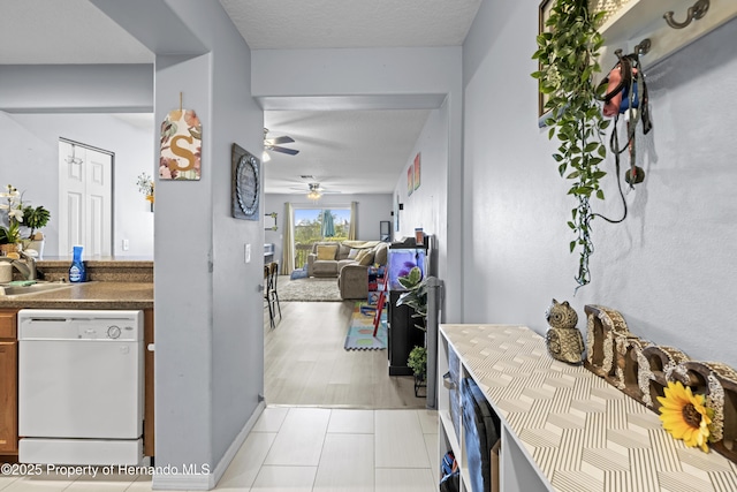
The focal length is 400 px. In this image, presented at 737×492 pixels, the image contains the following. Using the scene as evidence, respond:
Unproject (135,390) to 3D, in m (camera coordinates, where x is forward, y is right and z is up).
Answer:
(2.05, -1.19, -0.74)

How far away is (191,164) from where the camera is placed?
194 centimetres

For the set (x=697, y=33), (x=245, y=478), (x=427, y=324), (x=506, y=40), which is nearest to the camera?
(x=697, y=33)

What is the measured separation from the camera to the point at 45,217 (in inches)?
118

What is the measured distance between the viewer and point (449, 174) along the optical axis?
2.55 metres

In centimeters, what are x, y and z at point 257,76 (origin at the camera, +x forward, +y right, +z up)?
(253, -70, 107)

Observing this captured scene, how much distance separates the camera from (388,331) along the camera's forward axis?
361 cm

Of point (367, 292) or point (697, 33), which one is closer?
point (697, 33)

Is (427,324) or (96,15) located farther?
(427,324)

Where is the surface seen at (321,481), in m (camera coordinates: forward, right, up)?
(2.00, -0.23, -1.17)

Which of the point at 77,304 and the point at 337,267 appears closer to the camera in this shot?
the point at 77,304

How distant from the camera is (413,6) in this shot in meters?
2.07

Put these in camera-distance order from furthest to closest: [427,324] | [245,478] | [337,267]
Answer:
[337,267], [427,324], [245,478]

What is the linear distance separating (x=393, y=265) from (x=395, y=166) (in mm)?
3366

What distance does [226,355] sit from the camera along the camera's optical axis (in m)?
2.17

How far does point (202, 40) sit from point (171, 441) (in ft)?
6.29

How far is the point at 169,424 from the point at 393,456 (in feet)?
3.87

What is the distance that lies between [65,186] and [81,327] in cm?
213

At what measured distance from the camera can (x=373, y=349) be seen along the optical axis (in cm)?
423

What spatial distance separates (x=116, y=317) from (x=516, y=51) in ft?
7.31

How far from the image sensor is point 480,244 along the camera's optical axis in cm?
215

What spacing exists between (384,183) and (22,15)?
7.09 metres

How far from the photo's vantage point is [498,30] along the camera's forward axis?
70.5 inches
